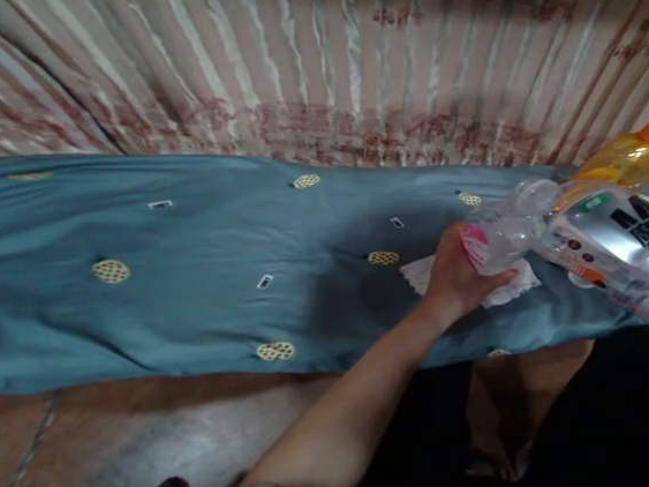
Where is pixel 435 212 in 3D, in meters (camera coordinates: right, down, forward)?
(0.159, -0.060, 0.520)

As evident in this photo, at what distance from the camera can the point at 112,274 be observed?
1.660 feet

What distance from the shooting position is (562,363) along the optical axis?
76.8 cm

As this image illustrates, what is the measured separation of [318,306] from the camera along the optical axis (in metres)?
0.45

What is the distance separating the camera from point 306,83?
0.97m

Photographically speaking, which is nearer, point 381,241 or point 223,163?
point 381,241

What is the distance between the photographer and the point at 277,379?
2.887ft

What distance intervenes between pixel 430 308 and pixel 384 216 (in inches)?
8.65

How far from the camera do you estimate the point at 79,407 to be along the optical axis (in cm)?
89.2

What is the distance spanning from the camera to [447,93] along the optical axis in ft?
3.06

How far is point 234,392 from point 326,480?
0.63 m

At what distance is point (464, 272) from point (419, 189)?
0.24m

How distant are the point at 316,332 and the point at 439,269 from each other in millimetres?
163

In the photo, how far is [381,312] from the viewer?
0.43 m

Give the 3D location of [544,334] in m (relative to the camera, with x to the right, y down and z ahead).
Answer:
(0.250, 0.145, 0.386)

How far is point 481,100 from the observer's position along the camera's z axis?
2.974 ft

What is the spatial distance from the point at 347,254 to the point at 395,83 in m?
0.74

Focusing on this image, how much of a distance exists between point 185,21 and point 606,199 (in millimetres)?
996

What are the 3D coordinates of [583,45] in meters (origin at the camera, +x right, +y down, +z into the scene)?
(0.564, -0.594, 0.664)
